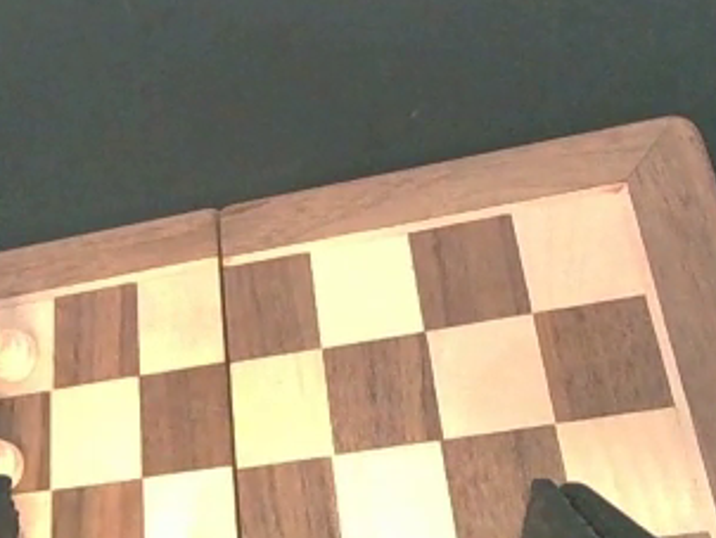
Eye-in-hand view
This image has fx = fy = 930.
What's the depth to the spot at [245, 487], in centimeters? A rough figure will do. 26 cm
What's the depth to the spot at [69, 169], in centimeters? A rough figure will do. 34 cm
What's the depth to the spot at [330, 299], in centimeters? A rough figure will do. 27 cm
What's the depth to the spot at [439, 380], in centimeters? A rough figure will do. 26 cm
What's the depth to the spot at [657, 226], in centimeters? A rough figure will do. 27 cm
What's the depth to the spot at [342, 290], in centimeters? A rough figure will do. 28 cm
